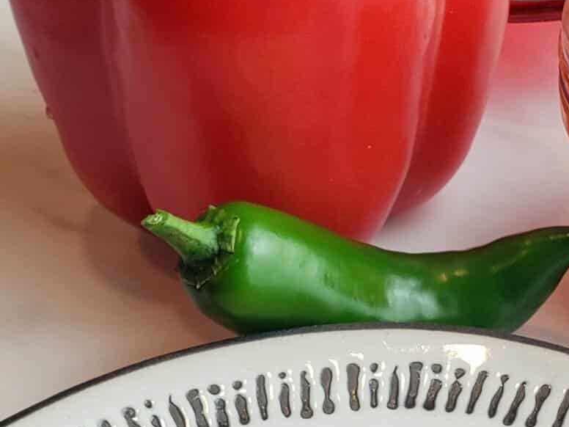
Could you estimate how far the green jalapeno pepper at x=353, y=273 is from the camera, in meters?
It's roughly 0.394 meters from the lens.
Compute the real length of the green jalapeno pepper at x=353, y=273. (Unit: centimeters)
Roughly 7.1 centimeters.
